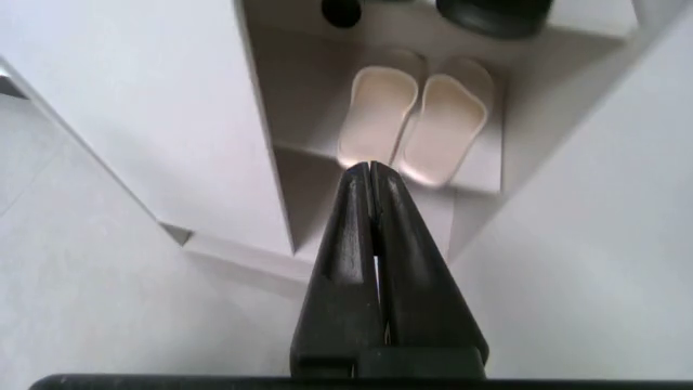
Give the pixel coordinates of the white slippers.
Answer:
(421, 114)

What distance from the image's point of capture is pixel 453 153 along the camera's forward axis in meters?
0.412

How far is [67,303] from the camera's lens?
0.678 metres

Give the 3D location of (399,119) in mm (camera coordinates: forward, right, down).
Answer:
(429, 68, -90)

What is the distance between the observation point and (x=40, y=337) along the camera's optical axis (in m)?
0.644

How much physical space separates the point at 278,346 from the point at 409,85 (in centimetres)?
50.0

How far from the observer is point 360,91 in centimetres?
44.5

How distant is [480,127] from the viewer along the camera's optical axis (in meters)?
0.422

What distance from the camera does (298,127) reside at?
0.452m

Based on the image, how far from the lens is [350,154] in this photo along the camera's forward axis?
0.421m

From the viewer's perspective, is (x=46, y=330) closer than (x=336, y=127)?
No

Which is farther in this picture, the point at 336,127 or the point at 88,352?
the point at 88,352

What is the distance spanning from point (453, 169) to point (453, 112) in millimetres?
73

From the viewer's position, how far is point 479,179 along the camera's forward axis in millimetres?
429

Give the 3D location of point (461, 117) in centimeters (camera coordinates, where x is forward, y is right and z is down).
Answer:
(42.4, 14.3, -9.2)

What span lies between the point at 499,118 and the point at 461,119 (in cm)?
6.7

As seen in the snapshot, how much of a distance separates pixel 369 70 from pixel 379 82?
22 millimetres
